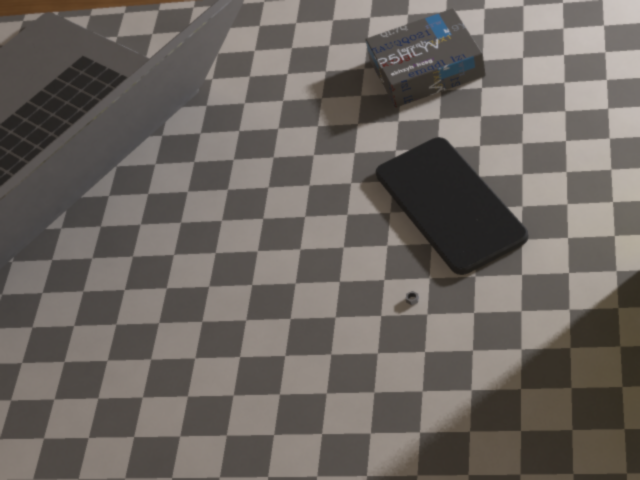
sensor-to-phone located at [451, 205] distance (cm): 117
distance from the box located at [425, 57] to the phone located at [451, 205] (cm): 17
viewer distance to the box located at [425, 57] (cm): 127
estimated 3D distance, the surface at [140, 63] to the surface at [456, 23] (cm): 31
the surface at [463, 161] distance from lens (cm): 120
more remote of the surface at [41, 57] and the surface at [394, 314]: surface at [41, 57]
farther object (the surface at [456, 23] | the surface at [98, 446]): surface at [456, 23]
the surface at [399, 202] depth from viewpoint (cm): 118
